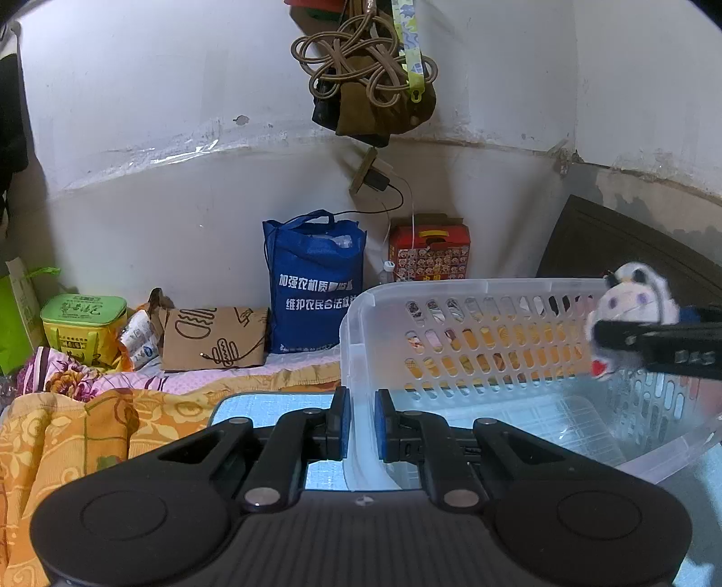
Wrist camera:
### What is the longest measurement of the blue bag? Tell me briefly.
Best guess, 36.9 cm.

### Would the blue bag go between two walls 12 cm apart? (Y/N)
N

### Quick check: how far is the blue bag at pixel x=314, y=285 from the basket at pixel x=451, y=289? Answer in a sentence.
That's roughly 61.8 cm.

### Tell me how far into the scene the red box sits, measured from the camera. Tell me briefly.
Estimated at 100.8 cm.

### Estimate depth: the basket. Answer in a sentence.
The basket sits about 24.8 cm away.

